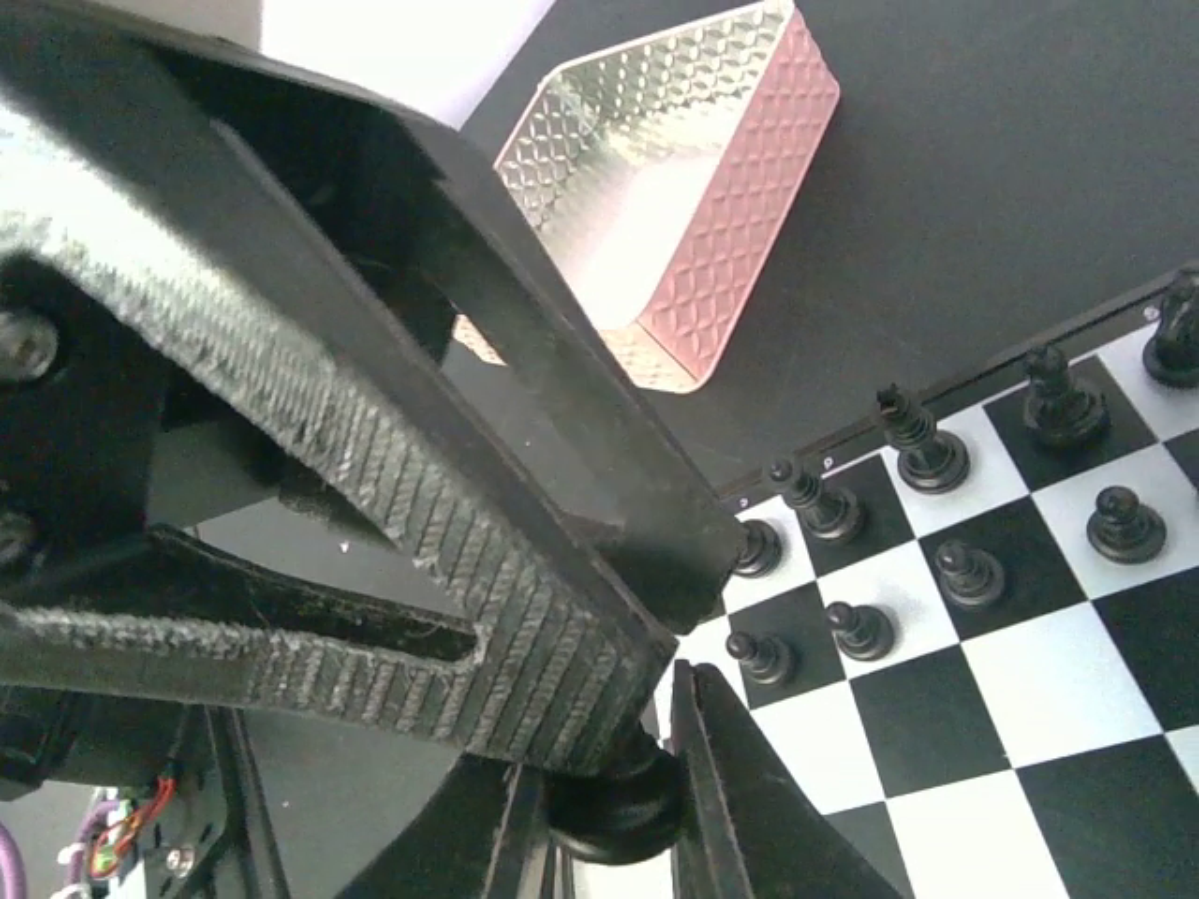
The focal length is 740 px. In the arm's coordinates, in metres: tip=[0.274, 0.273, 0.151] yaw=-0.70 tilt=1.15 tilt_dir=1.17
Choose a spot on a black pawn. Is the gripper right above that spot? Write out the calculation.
Black pawn: at (1126, 532)
Spot straight below the gripper: (613, 706)
Error right in the image ≈ 0.069 m
Error up in the image ≈ 0.055 m
Image right, in the arm's axes = (cos(yaw), sin(yaw)) = (cos(-0.70), sin(-0.70)) = (0.765, -0.644)
Image up, in the arm's axes = (-sin(yaw), cos(yaw)) = (0.644, 0.765)
Move = error right × image right + error up × image up = 0.069 × (0.765, -0.644) + 0.055 × (0.644, 0.765) = (0.088, -0.002) m
Goal = tip + move = (0.274, 0.273) + (0.088, -0.002) = (0.362, 0.271) m
Distance to move = √(0.088² + (-0.002)²) = 0.088 m
Lined up (within 0.02 m)? 0.088 ≥ 0.02, so no
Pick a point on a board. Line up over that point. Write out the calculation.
Board: at (1008, 757)
Spot straight below the gripper: (613, 706)
Error right in the image ≈ 0.028 m
Error up in the image ≈ 0.012 m (as if seen from straight overhead; perspective puts the point's pixel below the landing spot)
Image right, in the arm's axes = (cos(yaw), sin(yaw)) = (cos(-0.70), sin(-0.70)) = (0.765, -0.644)
Image up, in the arm's axes = (-sin(yaw), cos(yaw)) = (0.644, 0.765)
Move = error right × image right + error up × image up = 0.028 × (0.765, -0.644) + 0.012 × (0.644, 0.765) = (0.029, -0.009) m
Goal = tip + move = (0.274, 0.273) + (0.029, -0.009) = (0.303, 0.264) m
Distance to move = √(0.029² + (-0.009)²) = 0.030 m
Already lined up (within 0.02 m)? 0.030 ≥ 0.02, so no
